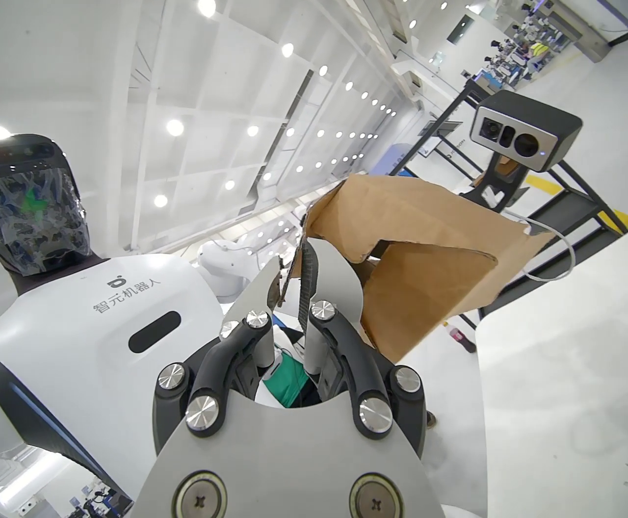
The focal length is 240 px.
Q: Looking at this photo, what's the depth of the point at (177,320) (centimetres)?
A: 31
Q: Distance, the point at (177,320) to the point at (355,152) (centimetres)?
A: 730
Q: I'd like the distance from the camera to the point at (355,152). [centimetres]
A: 665
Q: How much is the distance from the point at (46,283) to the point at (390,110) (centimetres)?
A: 781
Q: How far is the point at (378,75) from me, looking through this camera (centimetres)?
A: 520
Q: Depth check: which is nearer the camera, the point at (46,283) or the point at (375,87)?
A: point at (46,283)
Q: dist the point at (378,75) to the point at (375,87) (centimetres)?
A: 29
